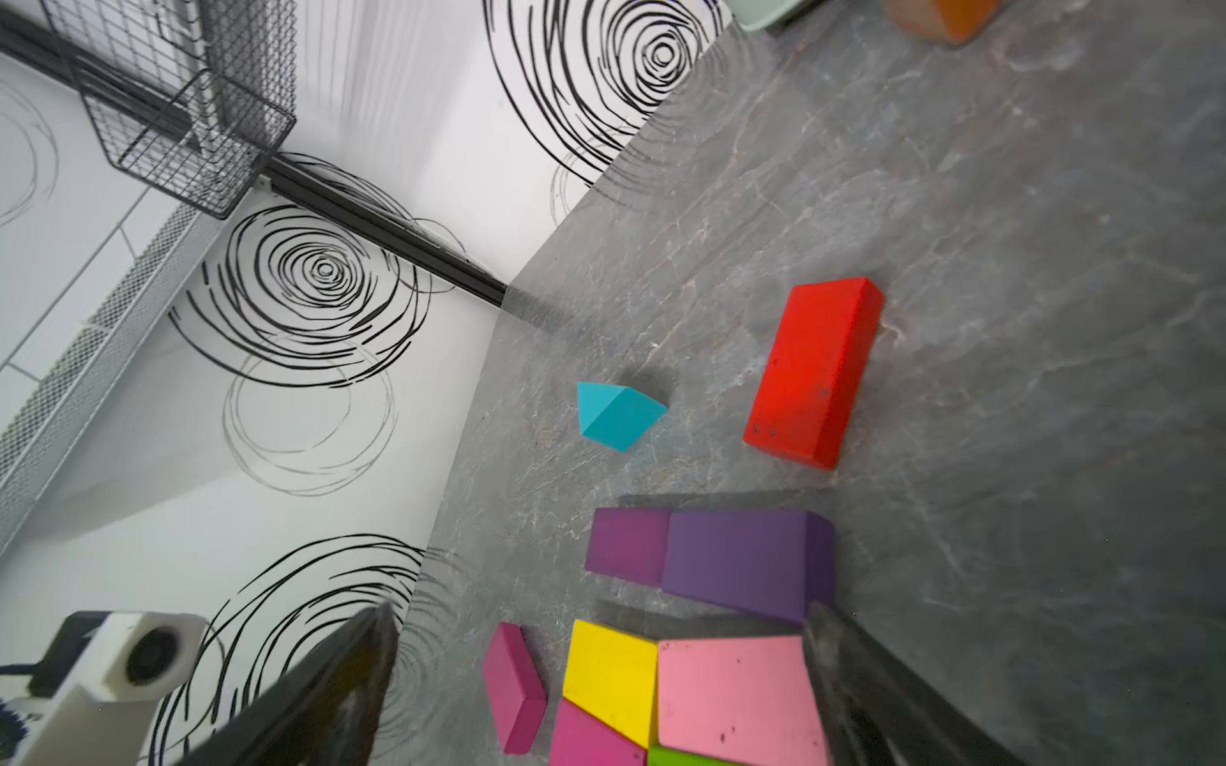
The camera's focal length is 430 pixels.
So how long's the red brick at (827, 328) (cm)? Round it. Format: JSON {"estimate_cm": 6}
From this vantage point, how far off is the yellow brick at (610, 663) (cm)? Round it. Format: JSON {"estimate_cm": 18}
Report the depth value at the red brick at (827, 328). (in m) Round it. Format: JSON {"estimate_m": 0.15}
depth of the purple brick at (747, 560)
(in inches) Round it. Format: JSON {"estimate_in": 5}
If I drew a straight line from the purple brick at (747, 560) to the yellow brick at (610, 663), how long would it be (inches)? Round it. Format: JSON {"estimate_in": 3}
